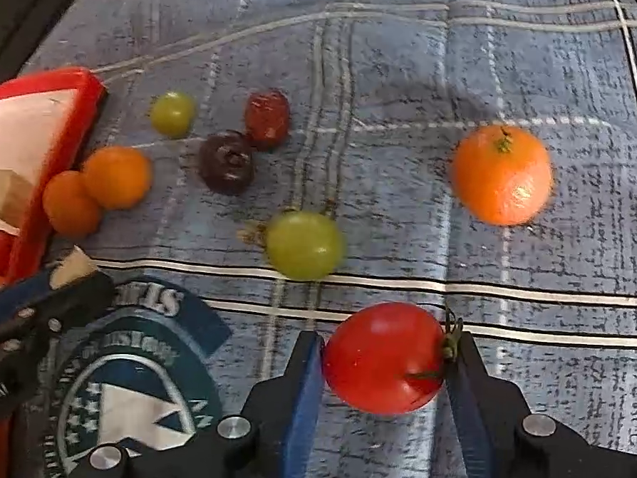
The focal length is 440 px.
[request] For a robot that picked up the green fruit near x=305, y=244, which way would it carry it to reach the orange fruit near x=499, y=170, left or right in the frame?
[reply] right
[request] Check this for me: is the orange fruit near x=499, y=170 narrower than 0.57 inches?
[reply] no
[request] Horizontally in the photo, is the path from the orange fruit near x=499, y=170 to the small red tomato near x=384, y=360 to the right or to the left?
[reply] left
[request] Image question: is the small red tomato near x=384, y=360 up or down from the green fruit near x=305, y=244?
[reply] down
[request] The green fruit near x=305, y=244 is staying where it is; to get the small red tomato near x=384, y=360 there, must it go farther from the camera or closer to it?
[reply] farther
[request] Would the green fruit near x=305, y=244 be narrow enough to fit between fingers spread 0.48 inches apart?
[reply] no
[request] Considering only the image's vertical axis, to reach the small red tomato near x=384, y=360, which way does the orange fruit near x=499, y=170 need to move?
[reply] down
